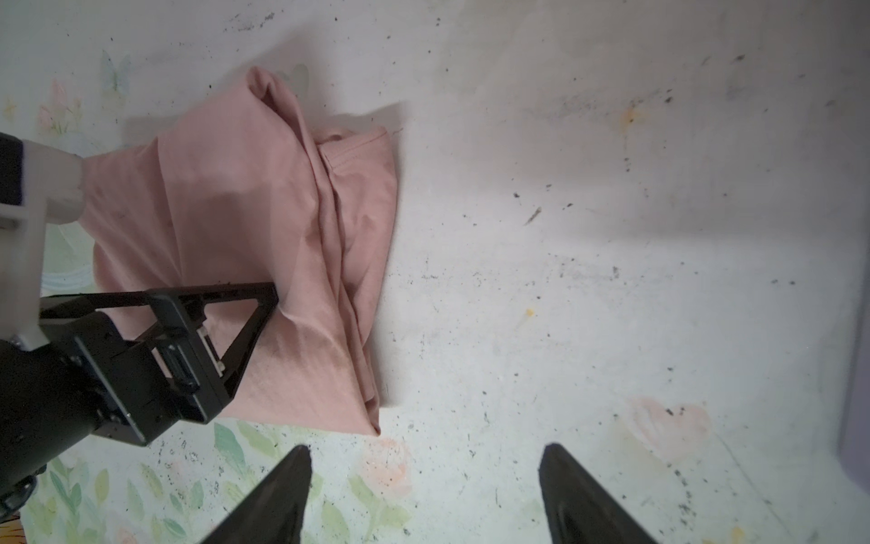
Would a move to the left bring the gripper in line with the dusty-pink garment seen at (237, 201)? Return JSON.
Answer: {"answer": true}
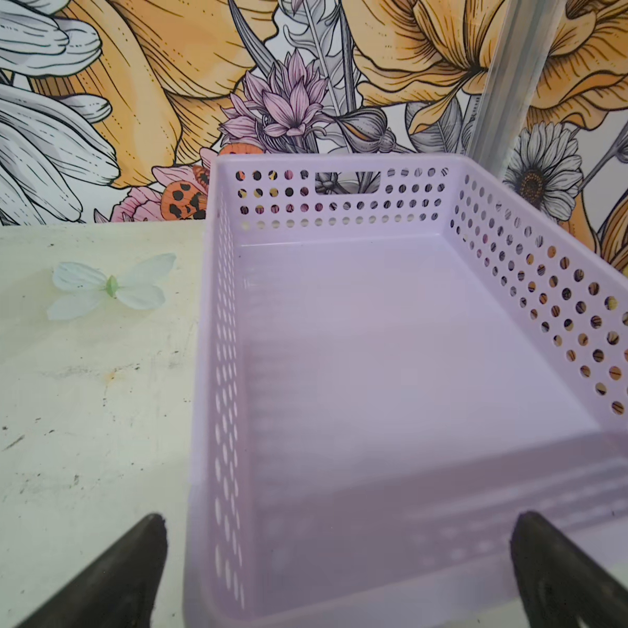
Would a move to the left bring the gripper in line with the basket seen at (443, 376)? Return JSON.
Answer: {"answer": false}
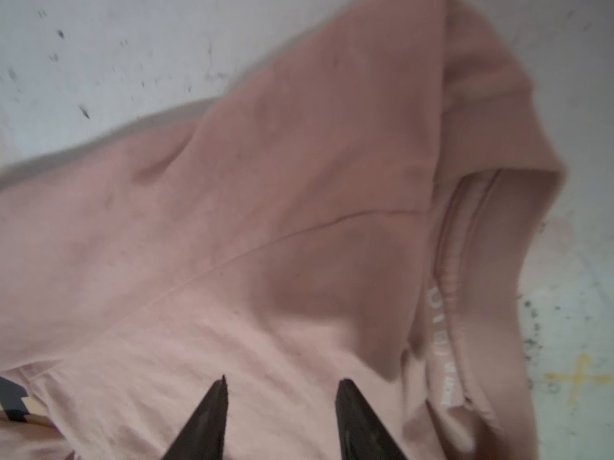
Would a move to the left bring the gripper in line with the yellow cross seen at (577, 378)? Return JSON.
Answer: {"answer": false}
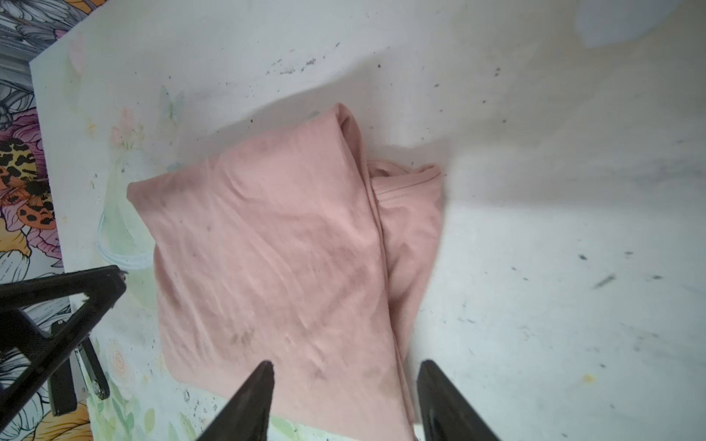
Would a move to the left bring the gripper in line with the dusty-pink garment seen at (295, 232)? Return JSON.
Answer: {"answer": true}
